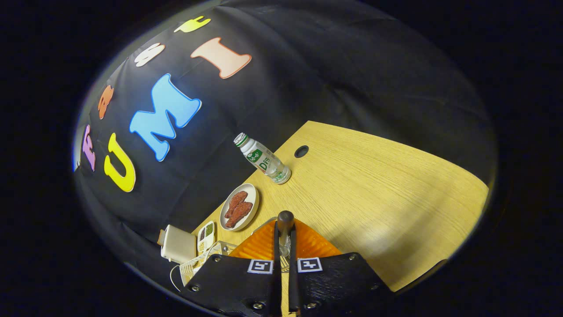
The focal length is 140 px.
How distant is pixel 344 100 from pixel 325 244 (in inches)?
28.03

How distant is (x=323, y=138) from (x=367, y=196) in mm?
283

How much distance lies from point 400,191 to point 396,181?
2.3 cm

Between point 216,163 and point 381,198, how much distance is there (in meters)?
0.596

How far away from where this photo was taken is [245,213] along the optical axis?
1.352 feet

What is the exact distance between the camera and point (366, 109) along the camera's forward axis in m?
0.540

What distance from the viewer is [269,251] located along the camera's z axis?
85 millimetres

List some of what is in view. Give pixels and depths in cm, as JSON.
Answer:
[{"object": "small bottle", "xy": [263, 158], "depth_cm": 36.4}, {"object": "orange plate", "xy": [264, 245], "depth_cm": 9.3}, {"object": "wooden table", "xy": [374, 194], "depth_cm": 21.3}]

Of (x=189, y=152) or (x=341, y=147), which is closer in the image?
(x=341, y=147)

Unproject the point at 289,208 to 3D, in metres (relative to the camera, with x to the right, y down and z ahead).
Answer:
(0.010, 0.122, 0.337)

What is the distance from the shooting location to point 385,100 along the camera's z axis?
41.2 cm

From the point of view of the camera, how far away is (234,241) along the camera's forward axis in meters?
0.364

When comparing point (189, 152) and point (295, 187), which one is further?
point (189, 152)

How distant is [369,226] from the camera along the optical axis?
0.589 ft

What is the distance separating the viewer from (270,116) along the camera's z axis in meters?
0.578

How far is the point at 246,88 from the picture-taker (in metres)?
0.498

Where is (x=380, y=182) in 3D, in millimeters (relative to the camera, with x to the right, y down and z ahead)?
(172, 37, 220)

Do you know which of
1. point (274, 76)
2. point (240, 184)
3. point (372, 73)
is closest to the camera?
point (372, 73)
